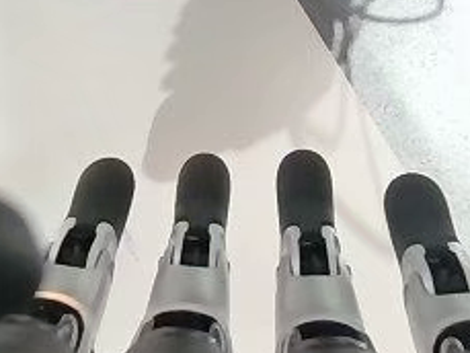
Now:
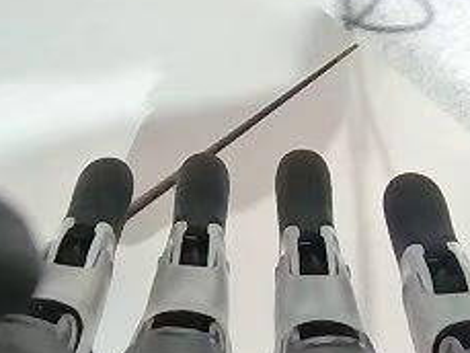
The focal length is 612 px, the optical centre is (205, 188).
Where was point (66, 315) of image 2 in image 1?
on the gripper
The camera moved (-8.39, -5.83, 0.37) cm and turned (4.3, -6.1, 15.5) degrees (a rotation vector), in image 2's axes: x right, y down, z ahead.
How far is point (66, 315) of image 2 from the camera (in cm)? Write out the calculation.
Same point in image 1: it moves with the camera, so can't triangulate
Depth ≈ 8.9 cm
